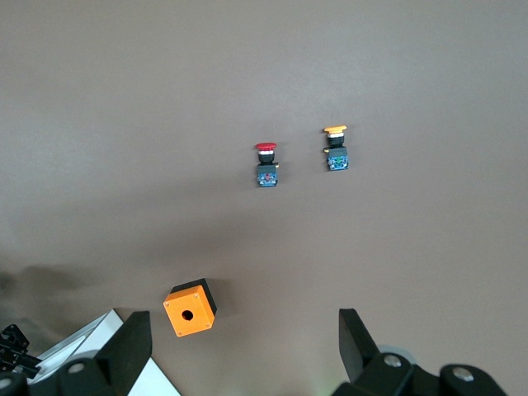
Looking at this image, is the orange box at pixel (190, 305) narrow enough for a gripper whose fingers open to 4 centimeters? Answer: No
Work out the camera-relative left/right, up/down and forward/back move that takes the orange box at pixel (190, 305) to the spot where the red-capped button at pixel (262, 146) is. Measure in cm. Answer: 13.6 right, 29.3 up, 2.4 back
